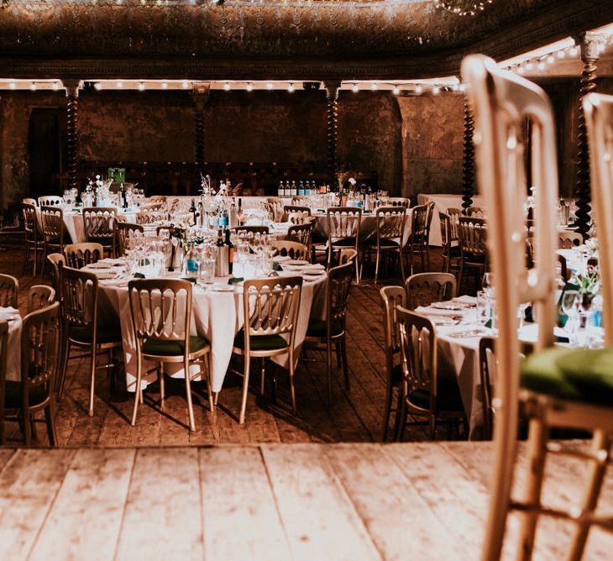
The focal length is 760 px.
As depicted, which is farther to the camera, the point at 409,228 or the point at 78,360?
the point at 409,228

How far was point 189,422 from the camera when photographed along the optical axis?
5.02 meters

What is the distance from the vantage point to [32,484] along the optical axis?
2.57 m

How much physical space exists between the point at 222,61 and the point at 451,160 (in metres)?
5.36

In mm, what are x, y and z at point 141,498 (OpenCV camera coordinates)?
(-537, 709, 2484)

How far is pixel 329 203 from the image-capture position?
11906mm

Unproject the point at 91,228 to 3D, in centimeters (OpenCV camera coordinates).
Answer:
(-286, -69, 1016)

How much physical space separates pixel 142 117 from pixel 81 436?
42.6ft

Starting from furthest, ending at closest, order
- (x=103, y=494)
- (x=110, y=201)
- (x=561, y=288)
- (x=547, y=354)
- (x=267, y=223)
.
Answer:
(x=110, y=201) > (x=267, y=223) > (x=561, y=288) > (x=103, y=494) > (x=547, y=354)

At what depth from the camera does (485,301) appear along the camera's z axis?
4.25 meters

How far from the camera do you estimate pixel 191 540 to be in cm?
221

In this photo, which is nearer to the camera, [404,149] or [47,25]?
[47,25]

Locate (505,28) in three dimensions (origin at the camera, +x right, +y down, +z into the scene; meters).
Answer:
(2.93, -3.71, 11.23)

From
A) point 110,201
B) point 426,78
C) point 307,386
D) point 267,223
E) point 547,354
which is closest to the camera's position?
point 547,354

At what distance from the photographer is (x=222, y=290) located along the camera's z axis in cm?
517

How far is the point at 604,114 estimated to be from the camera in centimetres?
200

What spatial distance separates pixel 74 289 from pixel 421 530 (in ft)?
12.0

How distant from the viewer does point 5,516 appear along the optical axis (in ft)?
7.70

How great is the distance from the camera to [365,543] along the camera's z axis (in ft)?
7.22

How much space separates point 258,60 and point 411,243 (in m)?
5.59

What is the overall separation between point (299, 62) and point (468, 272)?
5742 millimetres

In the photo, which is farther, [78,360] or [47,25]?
[47,25]

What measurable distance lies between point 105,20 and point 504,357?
44.5 ft
